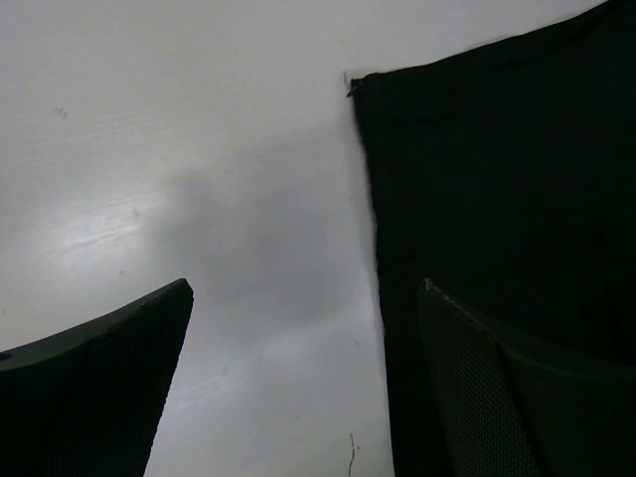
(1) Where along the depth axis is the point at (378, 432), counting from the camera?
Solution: approx. 357 mm
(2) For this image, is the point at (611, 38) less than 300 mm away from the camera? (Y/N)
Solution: N
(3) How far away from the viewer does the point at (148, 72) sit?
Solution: approx. 272 mm
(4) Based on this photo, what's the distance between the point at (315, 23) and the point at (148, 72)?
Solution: approx. 132 mm
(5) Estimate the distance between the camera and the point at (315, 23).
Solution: approx. 305 mm
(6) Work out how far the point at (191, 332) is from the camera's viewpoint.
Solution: approx. 298 mm
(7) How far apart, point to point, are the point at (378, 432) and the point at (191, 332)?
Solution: approx. 195 mm
